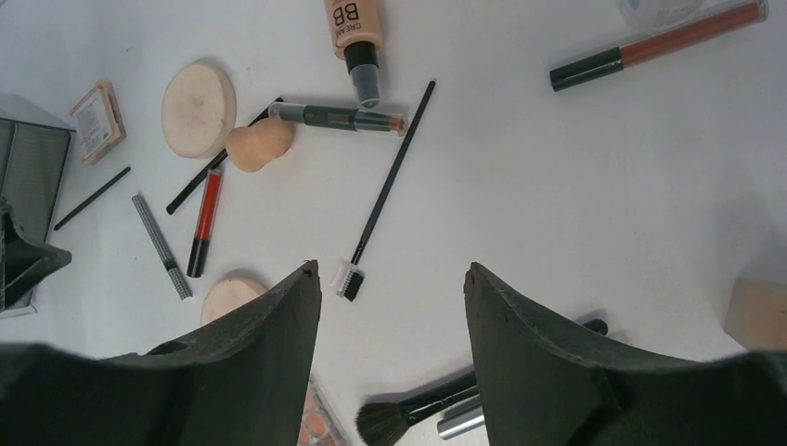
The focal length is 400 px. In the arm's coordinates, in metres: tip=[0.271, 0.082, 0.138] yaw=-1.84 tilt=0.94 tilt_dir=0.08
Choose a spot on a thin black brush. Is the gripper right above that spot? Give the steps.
Thin black brush: pixel (348, 279)
Where the gripper would land: (479, 243)
Gap right in the image ~ -0.102 m
Gap up in the image ~ -0.031 m
Image right, in the arm's axes = (cos(yaw), sin(yaw)) = (cos(-1.84), sin(-1.84)) = (-0.266, -0.964)
Image up, in the arm's axes = (-sin(yaw), cos(yaw)) = (0.964, -0.266)
Move = gap right * image right + gap up * image up = -0.102 * (-0.266, -0.964) + (-0.031) * (0.964, -0.266) = (-0.003, 0.107) m
Target = tip + move = (0.271, 0.082) + (-0.003, 0.107) = (0.268, 0.189) m
Distance to move = sqrt((-0.003)**2 + 0.107**2) = 0.107 m
Lined up (within 0.02 m)? 0.107 >= 0.02, so no
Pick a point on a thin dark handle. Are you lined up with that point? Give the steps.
Thin dark handle: pixel (432, 84)
Where the gripper would land: (479, 243)
Gap right in the image ~ -0.034 m
Gap up in the image ~ 0.112 m
Image right, in the arm's axes = (cos(yaw), sin(yaw)) = (cos(-1.84), sin(-1.84)) = (-0.266, -0.964)
Image up, in the arm's axes = (-sin(yaw), cos(yaw)) = (0.964, -0.266)
Move = gap right * image right + gap up * image up = -0.034 * (-0.266, -0.964) + 0.112 * (0.964, -0.266) = (0.117, 0.003) m
Target = tip + move = (0.271, 0.082) + (0.117, 0.003) = (0.388, 0.085) m
Distance to move = sqrt(0.117**2 + 0.003**2) = 0.117 m
Lined up (within 0.02 m)? 0.117 >= 0.02, so no
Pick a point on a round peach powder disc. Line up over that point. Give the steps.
Round peach powder disc: pixel (236, 292)
Where the gripper would land: (479, 243)
Gap right in the image ~ -0.212 m
Gap up in the image ~ -0.050 m
Image right, in the arm's axes = (cos(yaw), sin(yaw)) = (cos(-1.84), sin(-1.84)) = (-0.266, -0.964)
Image up, in the arm's axes = (-sin(yaw), cos(yaw)) = (0.964, -0.266)
Move = gap right * image right + gap up * image up = -0.212 * (-0.266, -0.964) + (-0.050) * (0.964, -0.266) = (0.008, 0.218) m
Target = tip + move = (0.271, 0.082) + (0.008, 0.218) = (0.279, 0.300) m
Distance to move = sqrt(0.008**2 + 0.218**2) = 0.218 m
Already lined up (within 0.02 m)? 0.218 >= 0.02, so no
